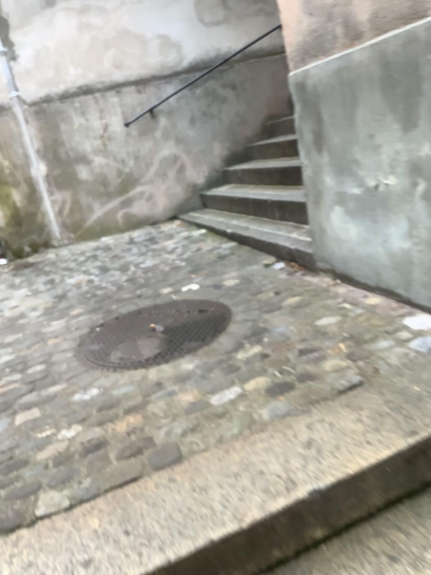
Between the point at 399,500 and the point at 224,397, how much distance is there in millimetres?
576

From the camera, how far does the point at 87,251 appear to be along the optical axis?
164 inches

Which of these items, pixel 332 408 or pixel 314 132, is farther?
pixel 314 132

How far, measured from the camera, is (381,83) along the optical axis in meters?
1.68

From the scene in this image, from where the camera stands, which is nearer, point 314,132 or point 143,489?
point 143,489

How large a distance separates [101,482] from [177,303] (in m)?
1.31

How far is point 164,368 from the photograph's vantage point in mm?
1833

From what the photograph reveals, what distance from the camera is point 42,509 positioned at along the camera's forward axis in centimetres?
122

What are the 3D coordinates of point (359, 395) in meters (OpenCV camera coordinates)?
(0.43, 0.34, 1.42)

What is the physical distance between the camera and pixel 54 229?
4582mm

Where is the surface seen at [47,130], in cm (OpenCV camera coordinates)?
(-156, -140, 449)

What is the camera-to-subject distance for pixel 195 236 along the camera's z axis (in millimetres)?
3883

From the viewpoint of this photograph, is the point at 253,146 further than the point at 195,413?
Yes

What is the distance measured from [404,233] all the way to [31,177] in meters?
3.70

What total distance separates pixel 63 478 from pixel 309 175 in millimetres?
1640

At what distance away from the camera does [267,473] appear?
1.19 meters

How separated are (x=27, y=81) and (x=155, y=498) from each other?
431 centimetres

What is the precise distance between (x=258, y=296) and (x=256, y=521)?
134 centimetres

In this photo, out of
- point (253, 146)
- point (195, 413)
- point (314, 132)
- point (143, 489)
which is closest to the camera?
point (143, 489)

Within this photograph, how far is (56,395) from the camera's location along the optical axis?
1796 mm

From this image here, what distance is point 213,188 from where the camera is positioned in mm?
4629

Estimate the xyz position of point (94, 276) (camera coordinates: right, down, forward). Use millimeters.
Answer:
(-828, -34, 3326)

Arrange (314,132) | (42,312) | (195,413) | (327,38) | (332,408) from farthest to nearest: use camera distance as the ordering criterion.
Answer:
(42,312) > (314,132) > (327,38) > (195,413) > (332,408)
